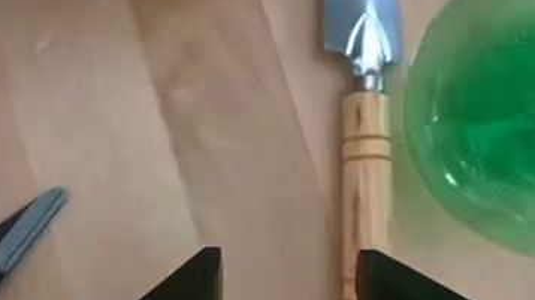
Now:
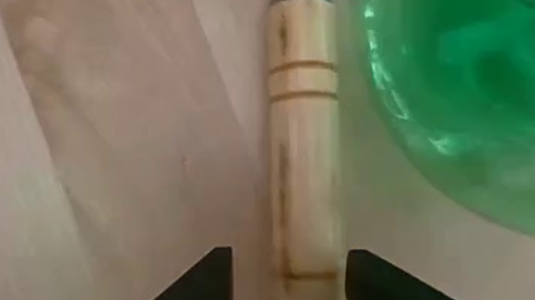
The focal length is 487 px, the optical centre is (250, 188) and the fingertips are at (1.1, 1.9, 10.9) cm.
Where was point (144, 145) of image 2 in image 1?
[251, 184]
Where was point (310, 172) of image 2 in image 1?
[373, 211]
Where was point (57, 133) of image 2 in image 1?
[190, 172]
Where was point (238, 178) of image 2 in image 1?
[313, 208]
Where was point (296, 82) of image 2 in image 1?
[366, 149]
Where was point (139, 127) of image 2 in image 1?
[249, 171]
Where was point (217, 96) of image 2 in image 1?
[302, 151]
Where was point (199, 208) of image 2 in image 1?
[288, 231]
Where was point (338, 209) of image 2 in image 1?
[391, 236]
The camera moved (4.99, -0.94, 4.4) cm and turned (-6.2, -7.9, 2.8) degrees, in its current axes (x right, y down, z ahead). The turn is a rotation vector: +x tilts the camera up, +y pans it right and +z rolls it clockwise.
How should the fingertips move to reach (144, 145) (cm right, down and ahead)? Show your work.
Same point in image 1: (251, 184)
Lens distortion: small
Without the rotation = (251, 184) rotated by (6.2, 7.9, -2.8) degrees = (317, 129)
Disparity in x = 317 - 144 = 173 px
Pixels from centre = 317 - 250 = 67 px
Depth = (focal length × move right - pixels from centre × move ahead) / disparity = (487 × 4.99 - 67 × 4.4) / 173 = (2430.13 - 294.8) / 173 = 2135.33 / 173 = 12.3 cm
Right of the camera = (x - centre x) × depth / focal length = (144 - 250) × 12.3 / 487 = -2.7 cm
Down from the camera = (y - centre y) × depth / focal length = (145 - 188) × 12.3 / 487 = -1.1 cm
From the fingertips = (right, down, depth) - fingertips = (-2.7, -1.1, 12.3) - (1.1, 1.9, 10.9) = (-3.8, -3.0, 1.4) cm
Is that point where the fingertips would close? no
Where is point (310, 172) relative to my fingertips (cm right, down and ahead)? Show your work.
Same point in image 1: (373, 211)
Lens distortion: small
Without the rotation = (373, 211) rotated by (6.2, 7.9, -2.8) degrees = (447, 150)
Disparity in x = 447 - 310 = 137 px
Pixels from centre = 447 - 250 = 197 px
Depth = (focal length × move right - pixels from centre × move ahead) / disparity = (487 × 4.99 - 197 × 4.4) / 137 = (2430.13 - 866.8) / 137 = 1563.33 / 137 = 11.4 cm
Right of the camera = (x - centre x) × depth / focal length = (310 - 250) × 11.4 / 487 = 1.4 cm
Down from the camera = (y - centre y) × depth / focal length = (172 - 188) × 11.4 / 487 = -0.4 cm
From the fingertips = (right, down, depth) - fingertips = (1.4, -0.4, 11.4) - (1.1, 1.9, 10.9) = (0.3, -2.3, 0.5) cm
Is that point where the fingertips would close? no
